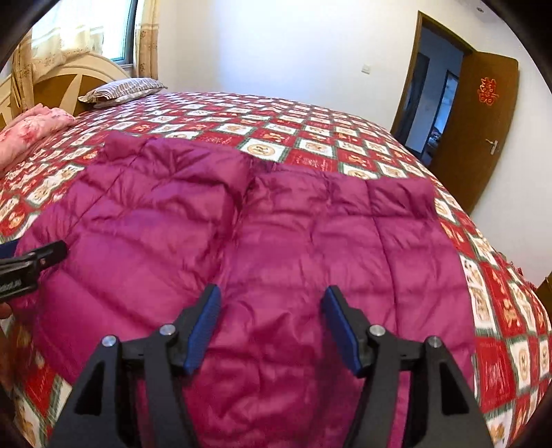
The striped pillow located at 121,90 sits 84 centimeters from the camera.
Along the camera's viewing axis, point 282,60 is 152 centimeters out.
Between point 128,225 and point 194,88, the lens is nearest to point 128,225.
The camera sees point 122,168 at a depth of 20 centimeters.
